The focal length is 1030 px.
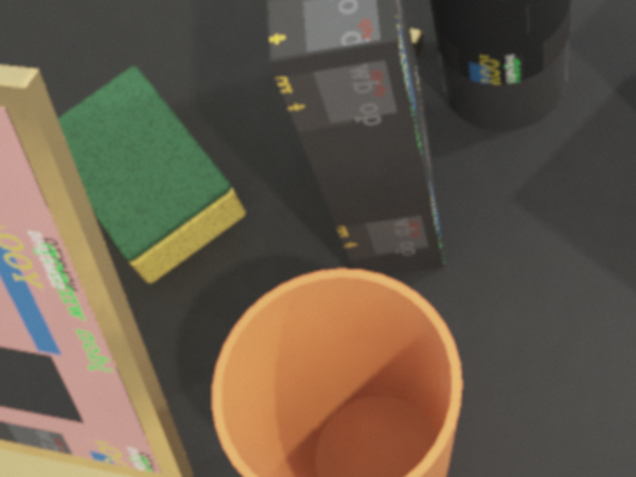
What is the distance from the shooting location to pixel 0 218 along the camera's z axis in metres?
0.33

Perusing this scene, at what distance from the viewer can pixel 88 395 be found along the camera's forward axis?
39.9cm

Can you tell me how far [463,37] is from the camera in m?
0.44

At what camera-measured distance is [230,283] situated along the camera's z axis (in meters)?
0.49

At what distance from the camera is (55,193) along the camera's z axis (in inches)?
12.34

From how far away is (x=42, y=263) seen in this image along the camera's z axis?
0.34 meters

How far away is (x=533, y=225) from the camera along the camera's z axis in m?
0.47

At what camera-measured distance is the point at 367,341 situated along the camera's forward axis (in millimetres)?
401
